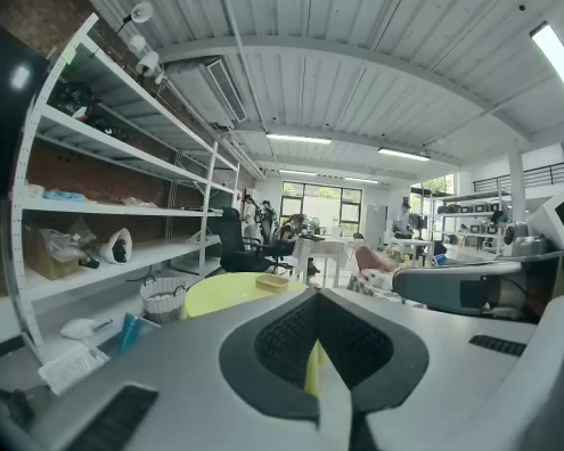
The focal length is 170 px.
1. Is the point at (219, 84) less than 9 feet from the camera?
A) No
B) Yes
B)
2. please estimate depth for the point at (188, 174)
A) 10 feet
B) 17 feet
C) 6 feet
C)
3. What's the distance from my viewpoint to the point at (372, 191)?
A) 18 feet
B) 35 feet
A)
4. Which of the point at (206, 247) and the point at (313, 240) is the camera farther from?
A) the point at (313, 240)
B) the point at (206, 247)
B)
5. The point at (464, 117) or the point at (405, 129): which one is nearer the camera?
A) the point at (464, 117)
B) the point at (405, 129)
A)
